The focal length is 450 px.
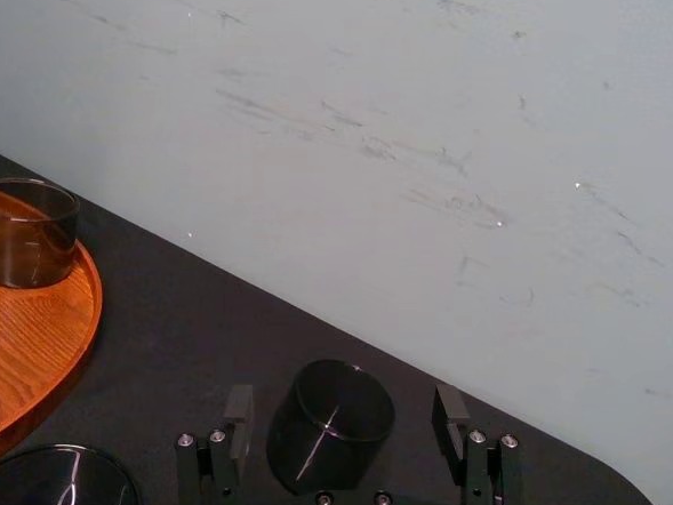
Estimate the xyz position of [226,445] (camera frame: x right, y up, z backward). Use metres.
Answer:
(-0.036, -0.064, -0.145)

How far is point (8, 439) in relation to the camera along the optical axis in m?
0.227

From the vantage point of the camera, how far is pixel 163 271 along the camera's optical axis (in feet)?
1.392

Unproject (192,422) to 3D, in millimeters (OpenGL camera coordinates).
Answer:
(-94, -111, -289)

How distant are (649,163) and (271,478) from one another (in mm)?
349

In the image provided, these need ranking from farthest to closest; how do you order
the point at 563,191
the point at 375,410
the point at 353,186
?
1. the point at 353,186
2. the point at 563,191
3. the point at 375,410

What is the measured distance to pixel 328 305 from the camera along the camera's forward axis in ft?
1.500

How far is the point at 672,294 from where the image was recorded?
14.34 inches

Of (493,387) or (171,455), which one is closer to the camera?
(171,455)

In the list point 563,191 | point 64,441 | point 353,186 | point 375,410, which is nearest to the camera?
point 64,441

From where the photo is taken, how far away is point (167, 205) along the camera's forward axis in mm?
471

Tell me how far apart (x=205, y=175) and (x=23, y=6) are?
245 millimetres

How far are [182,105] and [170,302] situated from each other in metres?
0.188

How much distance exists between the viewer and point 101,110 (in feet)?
1.497

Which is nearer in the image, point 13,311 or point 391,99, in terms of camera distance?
point 13,311

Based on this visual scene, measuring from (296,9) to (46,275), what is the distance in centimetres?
28.9

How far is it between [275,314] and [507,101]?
0.894 ft

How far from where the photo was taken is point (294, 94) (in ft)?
1.299

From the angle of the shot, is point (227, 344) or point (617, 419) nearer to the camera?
point (227, 344)

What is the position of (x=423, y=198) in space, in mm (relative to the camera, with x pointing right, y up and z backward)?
(75, 47, -395)

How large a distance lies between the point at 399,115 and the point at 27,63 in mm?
392

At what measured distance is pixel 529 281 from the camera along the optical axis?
0.394 metres

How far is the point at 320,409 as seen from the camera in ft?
1.060
